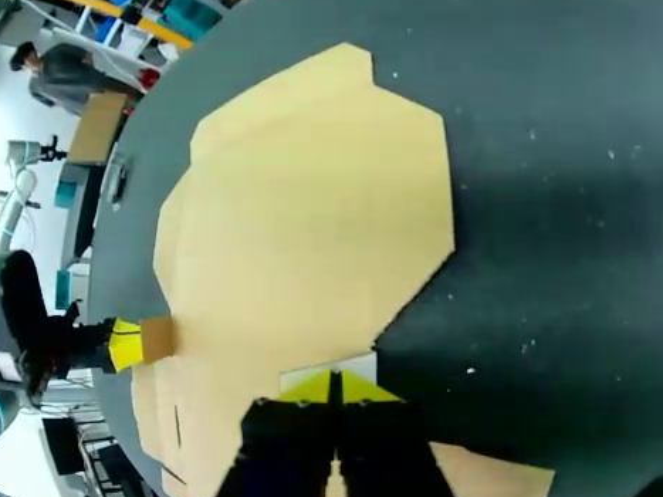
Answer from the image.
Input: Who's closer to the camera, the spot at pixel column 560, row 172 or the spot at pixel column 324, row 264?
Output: The spot at pixel column 560, row 172.
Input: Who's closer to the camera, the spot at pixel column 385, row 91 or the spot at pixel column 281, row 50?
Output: The spot at pixel column 385, row 91.
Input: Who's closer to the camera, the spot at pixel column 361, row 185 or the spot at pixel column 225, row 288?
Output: The spot at pixel column 361, row 185.
